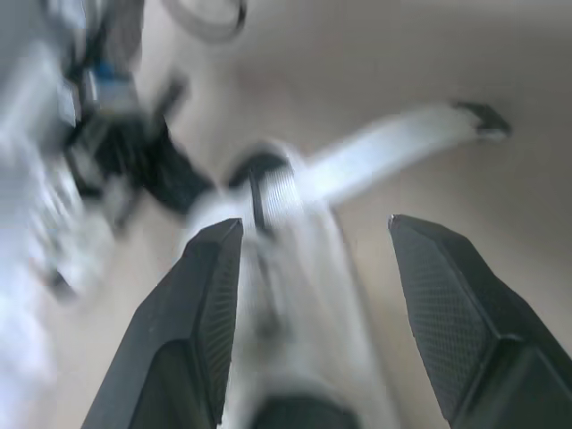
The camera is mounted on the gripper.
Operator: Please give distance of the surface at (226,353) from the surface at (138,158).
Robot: About 17.3 cm.
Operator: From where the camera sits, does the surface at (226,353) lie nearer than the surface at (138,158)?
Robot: Yep.
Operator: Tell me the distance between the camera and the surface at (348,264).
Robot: About 20.0 cm.
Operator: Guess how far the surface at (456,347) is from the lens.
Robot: About 6.6 cm.
